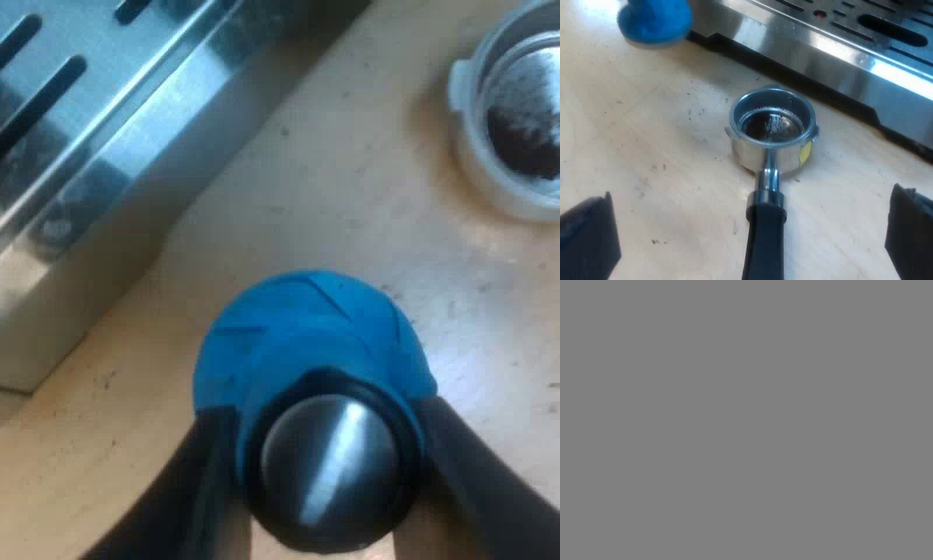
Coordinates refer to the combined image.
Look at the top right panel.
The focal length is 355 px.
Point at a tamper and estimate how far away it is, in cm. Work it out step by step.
Pixel: (653, 20)
Edge pixels: (617, 22), (692, 22)
Size in the image = 692 - 617 = 75 px
Real size ≈ 4.9 cm
Depth = focal length * real size / size in the image = 355 * 4.9 / 75 = 23.2 cm
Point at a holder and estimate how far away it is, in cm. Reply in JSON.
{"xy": [772, 131], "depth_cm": 25.8}
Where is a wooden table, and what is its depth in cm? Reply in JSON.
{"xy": [659, 146], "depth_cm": 27.0}
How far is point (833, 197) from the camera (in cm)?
24.9
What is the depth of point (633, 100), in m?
0.30
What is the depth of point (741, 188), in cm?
25.0
